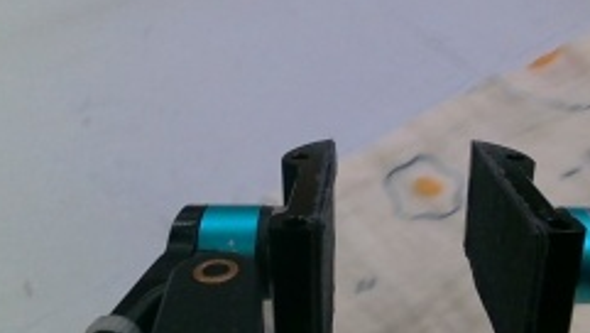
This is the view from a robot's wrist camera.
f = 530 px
[INFO] which nearer pixel 292,162 or pixel 275,248: Pixel 275,248.
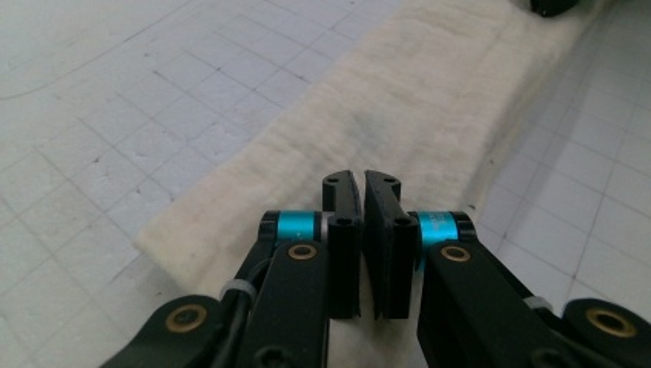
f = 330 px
[INFO] which nearer pixel 335,100 or pixel 430,312: Pixel 430,312.
